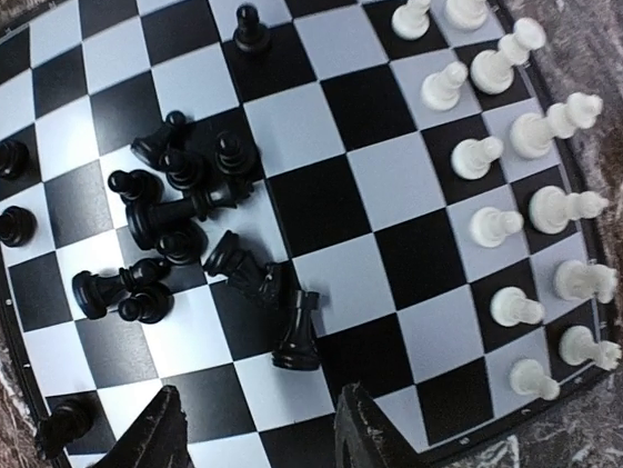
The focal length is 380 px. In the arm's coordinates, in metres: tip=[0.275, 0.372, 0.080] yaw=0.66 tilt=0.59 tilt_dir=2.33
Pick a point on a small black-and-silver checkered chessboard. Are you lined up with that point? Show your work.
Small black-and-silver checkered chessboard: at (360, 203)
Going straight down, the gripper lands at: (269, 364)
Error right in the image: about 0.035 m
Error up in the image: about 0.060 m
Image right, in the arm's axes = (cos(yaw), sin(yaw)) = (cos(0.66), sin(0.66)) = (0.790, 0.613)
Image up, in the arm's axes = (-sin(yaw), cos(yaw)) = (-0.613, 0.790)
Move = error right * image right + error up * image up = 0.035 * (0.790, 0.613) + 0.060 * (-0.613, 0.790) = (-0.009, 0.069) m
Goal = tip + move = (0.275, 0.372) + (-0.009, 0.069) = (0.266, 0.441) m
Distance to move = sqrt((-0.009)^2 + 0.069^2) = 0.070 m
Lined up (within 0.02 m)? 0.070 >= 0.02, so no
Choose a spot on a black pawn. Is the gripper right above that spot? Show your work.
Black pawn: at (251, 37)
Going straight down, the gripper lands at: (269, 364)
Error right in the image: about -0.005 m
Error up in the image: about 0.126 m
Image right, in the arm's axes = (cos(yaw), sin(yaw)) = (cos(0.66), sin(0.66)) = (0.790, 0.613)
Image up, in the arm's axes = (-sin(yaw), cos(yaw)) = (-0.613, 0.790)
Move = error right * image right + error up * image up = -0.005 * (0.790, 0.613) + 0.126 * (-0.613, 0.790) = (-0.081, 0.096) m
Goal = tip + move = (0.275, 0.372) + (-0.081, 0.096) = (0.194, 0.468) m
Distance to move = sqrt((-0.081)^2 + 0.096^2) = 0.126 m
Lined up (within 0.02 m)? 0.126 >= 0.02, so no
